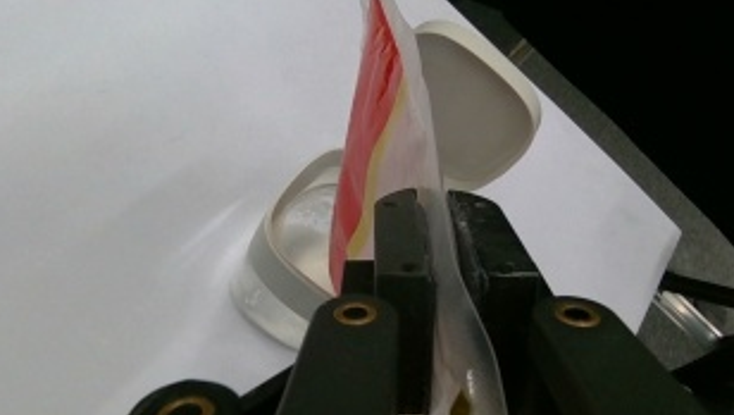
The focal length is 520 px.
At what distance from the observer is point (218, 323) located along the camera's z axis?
0.986 feet

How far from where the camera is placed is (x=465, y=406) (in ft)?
0.264

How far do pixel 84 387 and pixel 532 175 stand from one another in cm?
35.8

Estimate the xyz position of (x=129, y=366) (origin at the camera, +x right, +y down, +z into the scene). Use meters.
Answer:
(-0.126, 0.085, 0.275)

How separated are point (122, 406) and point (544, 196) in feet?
1.128

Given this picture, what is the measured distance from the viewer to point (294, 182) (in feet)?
0.802

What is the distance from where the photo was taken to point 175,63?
1.182 feet

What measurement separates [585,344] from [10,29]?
382 millimetres

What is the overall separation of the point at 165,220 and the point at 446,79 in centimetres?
19.1

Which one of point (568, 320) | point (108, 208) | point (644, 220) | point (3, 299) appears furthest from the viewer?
point (644, 220)

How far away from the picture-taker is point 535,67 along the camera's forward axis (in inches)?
56.77

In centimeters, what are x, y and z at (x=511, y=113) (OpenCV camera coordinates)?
(6.0, -3.9, 21.6)

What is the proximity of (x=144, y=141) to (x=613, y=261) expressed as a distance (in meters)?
0.379

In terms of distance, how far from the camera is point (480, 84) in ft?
0.706

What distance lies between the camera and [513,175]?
0.433 m

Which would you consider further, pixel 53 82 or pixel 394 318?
pixel 53 82

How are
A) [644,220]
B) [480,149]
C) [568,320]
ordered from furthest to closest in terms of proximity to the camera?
[644,220], [480,149], [568,320]

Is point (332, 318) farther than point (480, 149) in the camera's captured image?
No

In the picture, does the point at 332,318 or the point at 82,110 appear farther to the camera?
the point at 82,110

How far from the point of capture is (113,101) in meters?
0.333

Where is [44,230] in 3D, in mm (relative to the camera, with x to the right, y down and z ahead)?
(-177, 13, 287)

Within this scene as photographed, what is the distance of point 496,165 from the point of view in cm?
23.6

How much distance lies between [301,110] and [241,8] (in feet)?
0.312
